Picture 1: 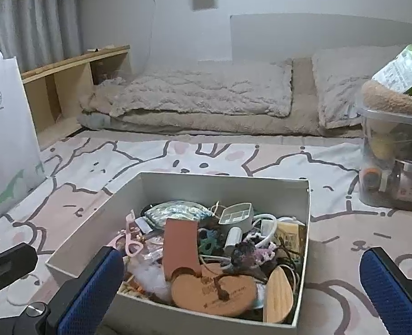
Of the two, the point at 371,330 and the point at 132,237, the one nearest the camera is the point at 371,330.
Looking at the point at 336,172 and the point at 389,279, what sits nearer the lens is the point at 389,279.
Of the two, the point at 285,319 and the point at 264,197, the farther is the point at 264,197.
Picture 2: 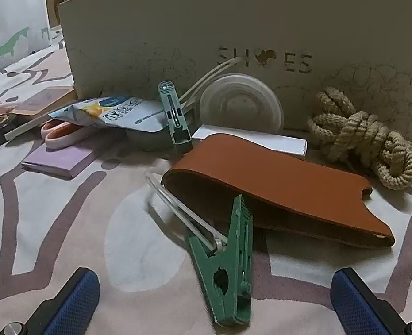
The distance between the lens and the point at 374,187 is 13.6 centimeters.
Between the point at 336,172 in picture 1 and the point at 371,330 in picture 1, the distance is 43.0 centimeters.
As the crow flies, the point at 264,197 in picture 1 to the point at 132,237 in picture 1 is 22.1 centimeters.
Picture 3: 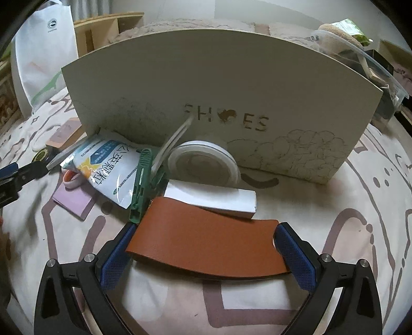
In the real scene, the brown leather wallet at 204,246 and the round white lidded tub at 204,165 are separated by 5.3 centimeters, point to point.
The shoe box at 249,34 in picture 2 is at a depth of 16.4 centimeters.
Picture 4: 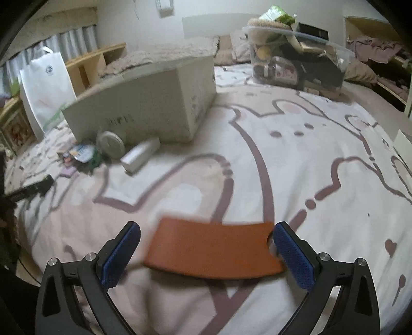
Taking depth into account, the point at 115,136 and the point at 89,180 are 8.4 centimeters apart.
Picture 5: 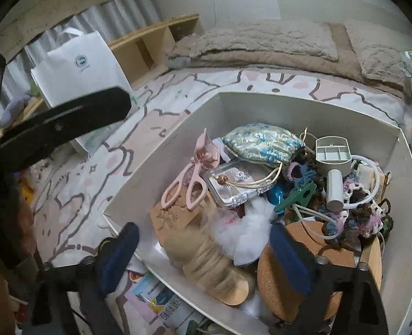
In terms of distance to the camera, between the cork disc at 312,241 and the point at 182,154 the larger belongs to the point at 182,154.
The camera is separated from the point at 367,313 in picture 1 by 28.9 centimeters.
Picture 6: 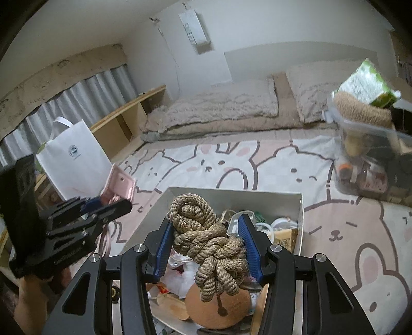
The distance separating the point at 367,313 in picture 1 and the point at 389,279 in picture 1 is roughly 30.3 centimeters.
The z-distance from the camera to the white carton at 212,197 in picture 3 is 10.7 centimeters.
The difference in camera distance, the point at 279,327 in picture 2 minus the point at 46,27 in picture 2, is -48.4 centimeters.
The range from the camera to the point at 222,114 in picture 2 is 16.8 centimeters.
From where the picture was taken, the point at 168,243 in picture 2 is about 11.4 centimeters away.
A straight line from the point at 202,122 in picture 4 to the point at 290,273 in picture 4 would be 26.8 centimeters long.
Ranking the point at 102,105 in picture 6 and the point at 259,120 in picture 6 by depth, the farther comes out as the point at 102,105 in picture 6.
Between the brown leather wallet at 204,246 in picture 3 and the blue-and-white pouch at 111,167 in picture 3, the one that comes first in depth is the brown leather wallet.
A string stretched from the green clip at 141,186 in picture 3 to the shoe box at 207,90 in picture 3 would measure 8.0 centimeters.
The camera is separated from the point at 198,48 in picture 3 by 8.0 centimeters.
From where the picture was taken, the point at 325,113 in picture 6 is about 31.2 centimeters away.
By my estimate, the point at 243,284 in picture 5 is 13.6 centimeters from the camera.
